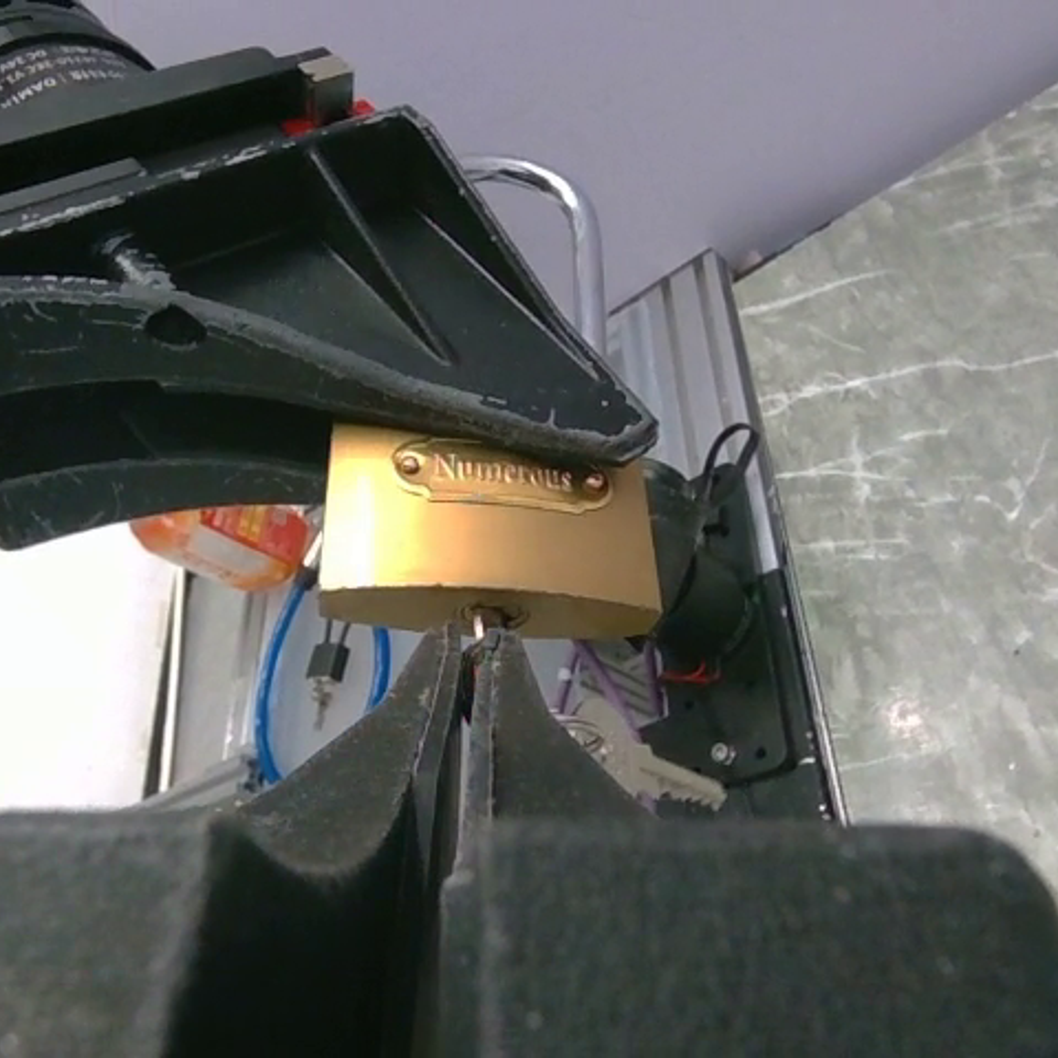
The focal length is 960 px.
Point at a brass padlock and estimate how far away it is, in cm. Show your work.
Pixel: (468, 530)
Endpoints: (324, 522), (653, 552)
Apparent span = sqrt((653 - 324)**2 + (552 - 522)**2) = 330 px
True span ~ 5.6 cm
Distance = focal length * true span / apparent span = 960 * 5.6 / 330 = 16.3 cm
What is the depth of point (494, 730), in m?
0.098
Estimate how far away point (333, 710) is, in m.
0.796
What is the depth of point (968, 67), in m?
0.591
